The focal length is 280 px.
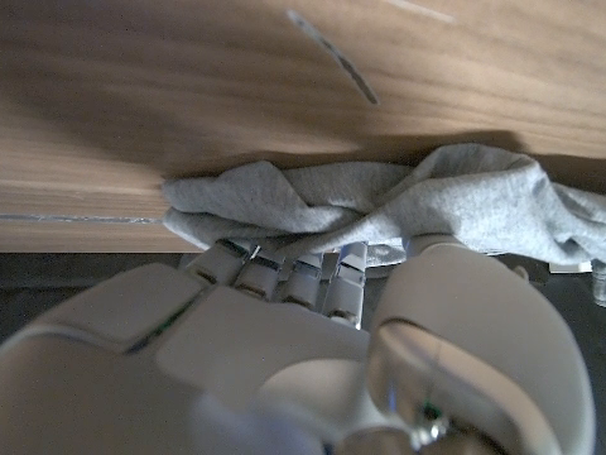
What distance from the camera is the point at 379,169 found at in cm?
9.9

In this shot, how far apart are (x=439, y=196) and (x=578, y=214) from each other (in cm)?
6.1

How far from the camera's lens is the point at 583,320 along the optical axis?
655 mm

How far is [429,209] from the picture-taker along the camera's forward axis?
3.54 inches

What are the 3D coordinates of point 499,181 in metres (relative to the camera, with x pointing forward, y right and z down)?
(0.086, 0.063, -0.014)

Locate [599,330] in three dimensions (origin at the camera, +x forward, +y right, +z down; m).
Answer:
(0.653, 0.750, 0.240)

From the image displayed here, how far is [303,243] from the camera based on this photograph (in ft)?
0.374

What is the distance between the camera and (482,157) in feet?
0.285

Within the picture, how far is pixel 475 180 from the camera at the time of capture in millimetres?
86

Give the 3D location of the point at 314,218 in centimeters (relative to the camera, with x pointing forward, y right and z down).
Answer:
(10.5, 0.5, -0.3)

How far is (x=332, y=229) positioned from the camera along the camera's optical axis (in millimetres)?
109

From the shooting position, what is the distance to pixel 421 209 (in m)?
0.091

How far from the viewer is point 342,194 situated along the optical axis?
0.330 feet

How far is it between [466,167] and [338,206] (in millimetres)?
45
